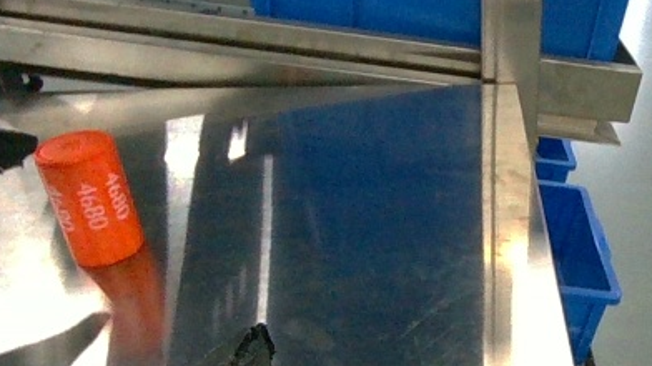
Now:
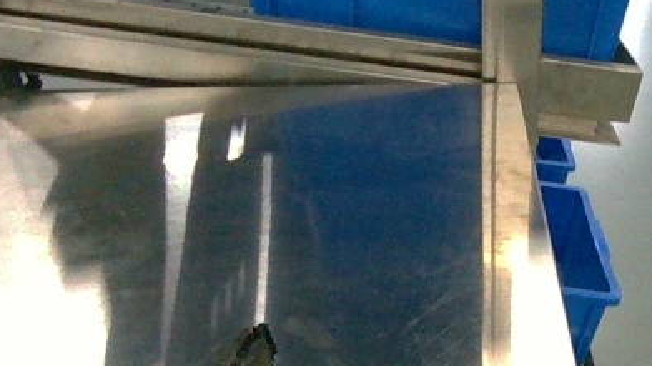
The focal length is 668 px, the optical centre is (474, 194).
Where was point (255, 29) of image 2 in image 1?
[255, 30]
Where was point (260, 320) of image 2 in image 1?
[260, 322]
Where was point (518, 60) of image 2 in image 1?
[517, 61]
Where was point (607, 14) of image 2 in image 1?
[607, 14]
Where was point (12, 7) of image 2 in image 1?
[13, 9]
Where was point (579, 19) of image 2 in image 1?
[579, 19]
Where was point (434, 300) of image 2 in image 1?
[434, 302]
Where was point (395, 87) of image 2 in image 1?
[394, 88]
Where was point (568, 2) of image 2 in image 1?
[567, 2]
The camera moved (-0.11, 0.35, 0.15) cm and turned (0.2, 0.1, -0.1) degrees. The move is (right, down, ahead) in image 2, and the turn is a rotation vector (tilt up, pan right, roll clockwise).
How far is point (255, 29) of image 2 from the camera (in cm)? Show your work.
Match in image 1: (255, 30)
Lens distortion: small
With the camera's turn undone = (255, 30) rotated by (-0.2, -0.1, 0.1) degrees = (254, 32)
Shift in y = 32 − 29 = 3 px, too small to triangulate
Depth ≈ 76.5 cm
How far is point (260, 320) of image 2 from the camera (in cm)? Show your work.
Match in image 1: (260, 322)
Lens distortion: small
With the camera's turn undone = (260, 322) rotated by (-0.2, -0.1, 0.1) degrees = (258, 324)
Shift in y = 324 − 320 = 4 px, too small to triangulate
Depth ≈ 40.4 cm
